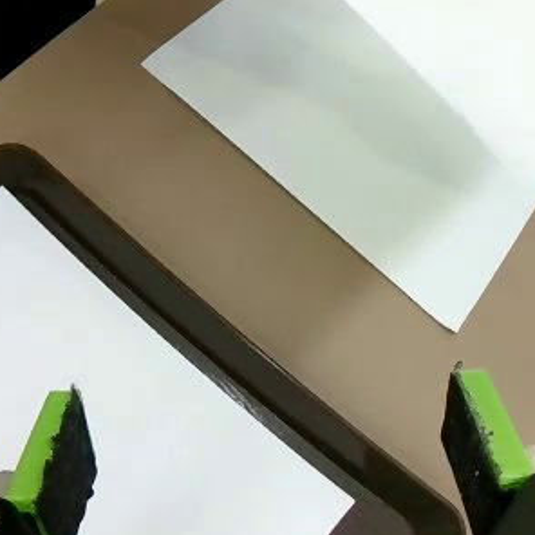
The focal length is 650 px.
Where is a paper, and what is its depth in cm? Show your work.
Pixel: (282, 67)
Opposite edges: (197, 20), (512, 241)
Apparent span = √((512 − 197)² + (241 − 20)²) = 385 px
Real span ≈ 29.7 cm
Distance = focal length × real span ÷ apparent span = 650 × 29.7 ÷ 385 = 50.1 cm
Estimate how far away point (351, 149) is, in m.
0.472
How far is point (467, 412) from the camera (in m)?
0.120
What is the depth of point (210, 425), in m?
0.370
